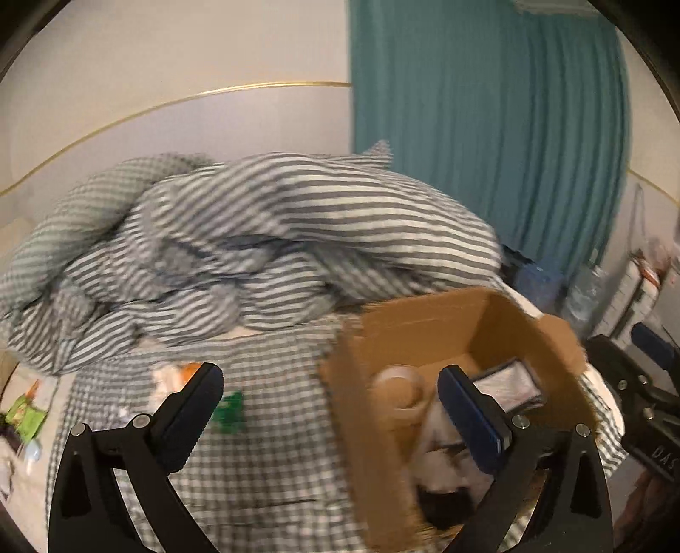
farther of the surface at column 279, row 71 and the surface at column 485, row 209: The surface at column 485, row 209
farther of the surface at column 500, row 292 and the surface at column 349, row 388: The surface at column 500, row 292
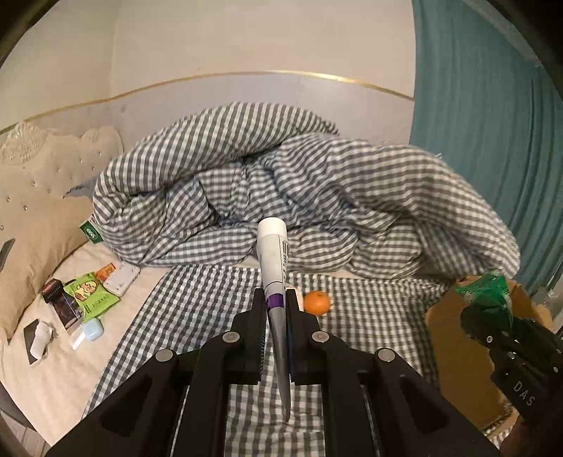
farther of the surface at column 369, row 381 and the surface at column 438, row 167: The surface at column 438, row 167
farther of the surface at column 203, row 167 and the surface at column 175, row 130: The surface at column 203, row 167
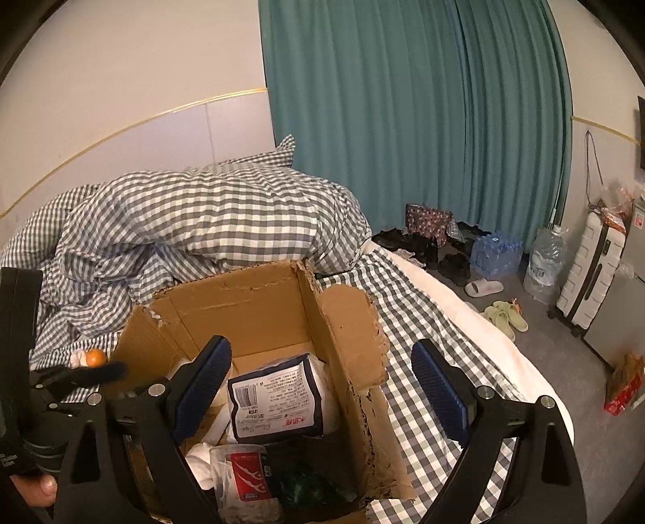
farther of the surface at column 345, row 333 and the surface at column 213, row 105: The surface at column 213, row 105
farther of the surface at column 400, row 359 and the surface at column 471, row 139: The surface at column 471, row 139
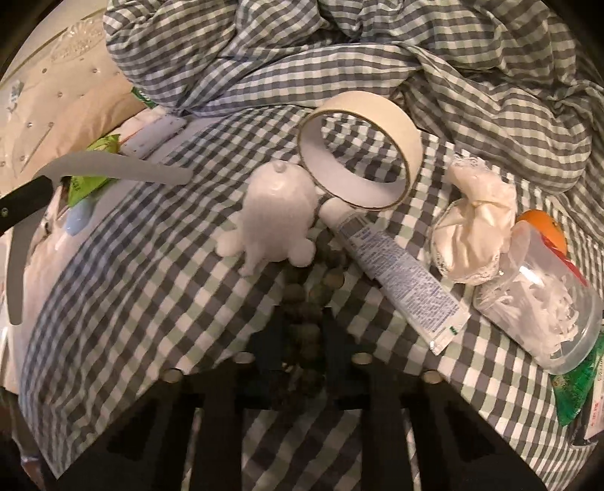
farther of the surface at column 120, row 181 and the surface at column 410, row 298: The surface at column 120, row 181
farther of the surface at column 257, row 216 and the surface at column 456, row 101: The surface at column 456, row 101
